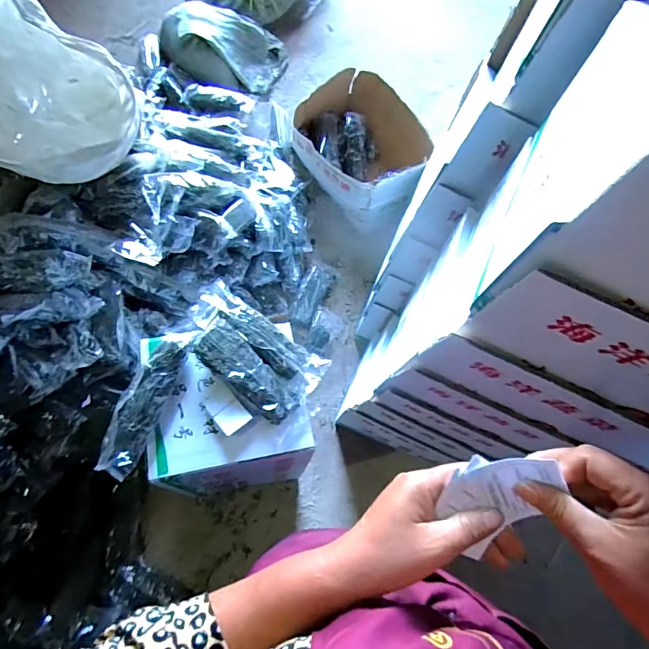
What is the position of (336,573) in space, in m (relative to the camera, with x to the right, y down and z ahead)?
(0.008, 0.164, 0.291)

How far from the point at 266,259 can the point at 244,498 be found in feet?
2.396

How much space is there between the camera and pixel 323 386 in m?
1.407

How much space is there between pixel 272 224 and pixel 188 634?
1256 millimetres

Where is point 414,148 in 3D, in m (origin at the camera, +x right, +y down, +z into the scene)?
(0.337, -0.662, 1.655)

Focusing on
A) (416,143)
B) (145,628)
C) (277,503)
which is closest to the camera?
(145,628)

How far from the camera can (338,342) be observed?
1.468 meters

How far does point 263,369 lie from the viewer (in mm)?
810

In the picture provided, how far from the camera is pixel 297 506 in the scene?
128.0 centimetres

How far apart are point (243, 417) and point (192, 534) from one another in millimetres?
611

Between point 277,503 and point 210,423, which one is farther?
point 277,503

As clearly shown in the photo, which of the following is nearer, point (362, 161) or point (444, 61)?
point (362, 161)

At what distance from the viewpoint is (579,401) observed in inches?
19.29

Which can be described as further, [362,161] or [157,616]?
[362,161]

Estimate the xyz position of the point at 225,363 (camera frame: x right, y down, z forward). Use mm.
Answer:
(-179, 71, 797)

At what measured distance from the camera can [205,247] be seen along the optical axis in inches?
48.48

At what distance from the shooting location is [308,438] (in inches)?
32.75

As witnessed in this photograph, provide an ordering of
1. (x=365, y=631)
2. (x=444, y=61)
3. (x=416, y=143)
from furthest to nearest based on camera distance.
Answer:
1. (x=444, y=61)
2. (x=416, y=143)
3. (x=365, y=631)

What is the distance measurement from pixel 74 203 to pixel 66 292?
0.842 feet

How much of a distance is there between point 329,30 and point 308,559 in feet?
7.530

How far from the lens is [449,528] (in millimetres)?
297

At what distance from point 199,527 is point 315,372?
0.670 meters

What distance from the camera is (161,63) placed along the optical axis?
1743 mm
